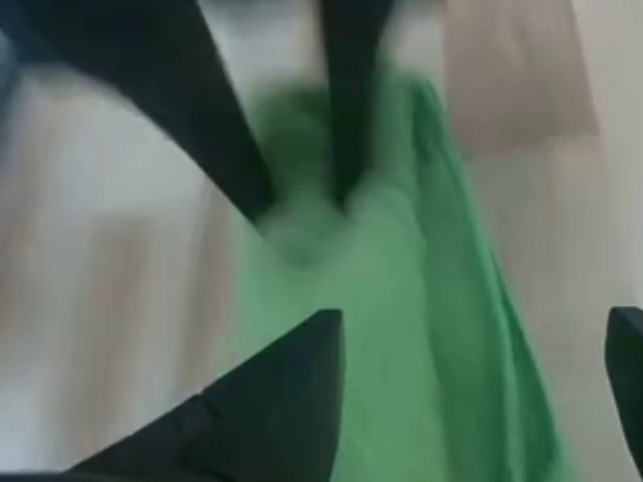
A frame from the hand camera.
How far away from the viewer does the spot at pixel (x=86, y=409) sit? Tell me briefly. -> The camera sees the spot at pixel (x=86, y=409) at a depth of 22.6 cm.
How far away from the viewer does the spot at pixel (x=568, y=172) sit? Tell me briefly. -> The camera sees the spot at pixel (x=568, y=172) at a depth of 20.4 cm.
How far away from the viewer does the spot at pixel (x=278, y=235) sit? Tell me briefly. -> The camera sees the spot at pixel (x=278, y=235) at a depth of 22.8 cm.
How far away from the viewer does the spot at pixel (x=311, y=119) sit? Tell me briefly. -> The camera sees the spot at pixel (x=311, y=119) at a depth of 21.9 cm.
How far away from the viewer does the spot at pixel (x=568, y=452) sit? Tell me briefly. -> The camera sees the spot at pixel (x=568, y=452) at a depth of 16.3 cm.
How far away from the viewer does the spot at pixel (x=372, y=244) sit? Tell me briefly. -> The camera sees the spot at pixel (x=372, y=244) at a depth of 21.1 cm.
